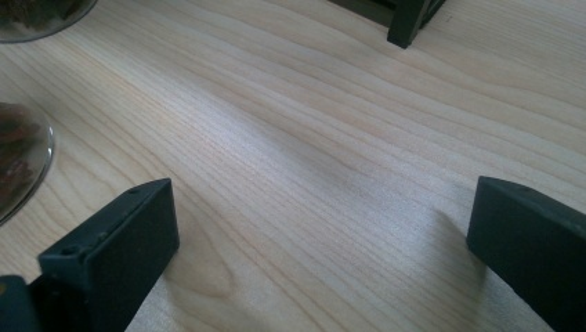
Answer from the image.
- the surface at (372, 202) depth value (cm): 10.2
- point-to-point distance the rack leg seen at (408, 21)–the surface at (50, 220) (cm): 15.4
- depth of the rack leg seen at (408, 21) (cm): 12.5
